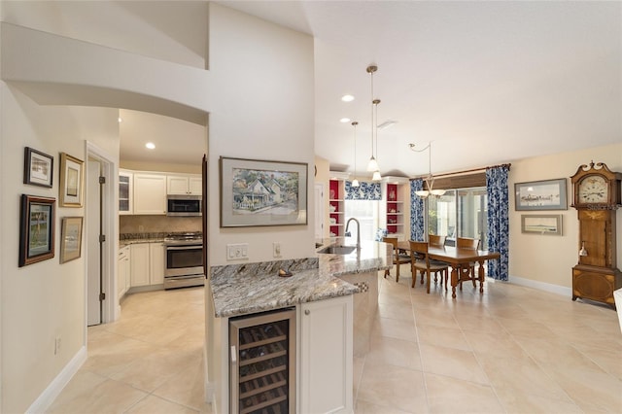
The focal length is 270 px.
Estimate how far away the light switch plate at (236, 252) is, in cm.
200.6
